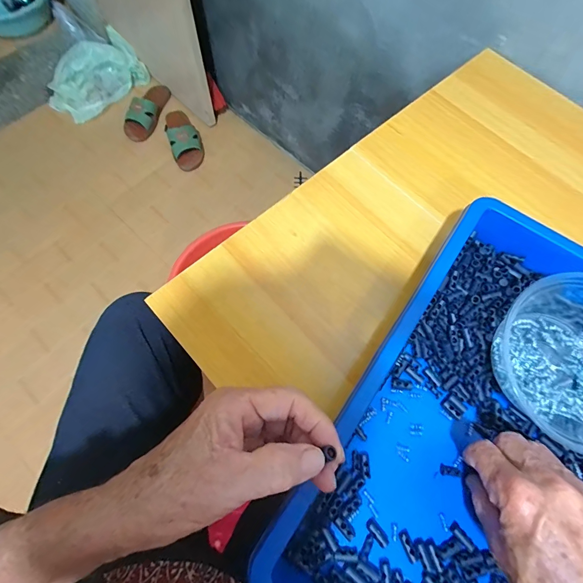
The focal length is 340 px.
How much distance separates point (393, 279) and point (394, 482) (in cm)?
18.7

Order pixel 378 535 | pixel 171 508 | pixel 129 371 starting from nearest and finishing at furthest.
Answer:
pixel 171 508 → pixel 378 535 → pixel 129 371

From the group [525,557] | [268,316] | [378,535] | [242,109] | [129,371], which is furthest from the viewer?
[242,109]

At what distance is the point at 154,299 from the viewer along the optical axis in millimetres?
342

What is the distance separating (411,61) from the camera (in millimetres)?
589

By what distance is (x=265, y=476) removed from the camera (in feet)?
0.58

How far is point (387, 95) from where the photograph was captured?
666mm

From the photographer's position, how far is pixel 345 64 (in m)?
0.69

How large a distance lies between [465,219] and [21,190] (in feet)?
3.65

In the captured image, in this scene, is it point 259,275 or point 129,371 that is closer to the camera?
point 259,275

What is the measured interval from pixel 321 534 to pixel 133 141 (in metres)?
1.11

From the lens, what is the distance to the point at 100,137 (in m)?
1.04

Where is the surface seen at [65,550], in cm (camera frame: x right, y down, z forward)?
(-11.8, 13.6, 18.0)

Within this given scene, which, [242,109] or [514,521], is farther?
[242,109]

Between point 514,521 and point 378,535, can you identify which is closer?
point 514,521

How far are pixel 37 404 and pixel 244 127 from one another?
94.1 cm

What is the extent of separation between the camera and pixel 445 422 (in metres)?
0.31

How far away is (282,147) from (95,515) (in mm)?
1041

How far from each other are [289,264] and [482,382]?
21.5 centimetres

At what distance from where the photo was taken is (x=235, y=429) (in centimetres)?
19.8

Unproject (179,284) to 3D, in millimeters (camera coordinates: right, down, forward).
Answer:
(-112, -7, 344)

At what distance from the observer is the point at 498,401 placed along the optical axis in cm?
30.4

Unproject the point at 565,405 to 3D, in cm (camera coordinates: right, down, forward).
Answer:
(23.9, 9.9, 29.9)
